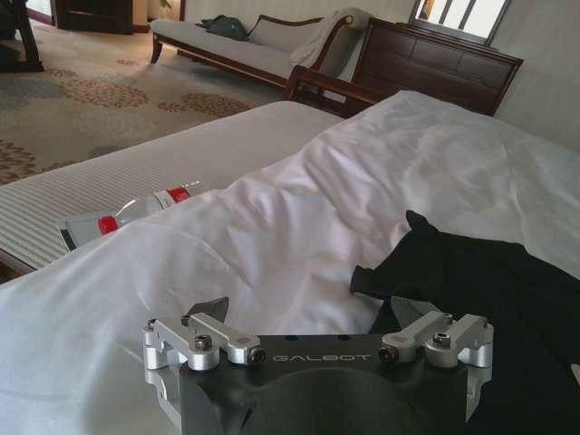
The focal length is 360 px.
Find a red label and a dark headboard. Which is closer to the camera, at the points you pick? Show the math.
Red label: pixel (178, 192), depth ≈ 62.2 cm
Dark headboard: pixel (468, 74), depth ≈ 260.9 cm
Compare the depths: 62.2 < 260.9
Answer: red label
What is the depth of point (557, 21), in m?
2.63
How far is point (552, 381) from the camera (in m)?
0.29
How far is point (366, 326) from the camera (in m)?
0.32
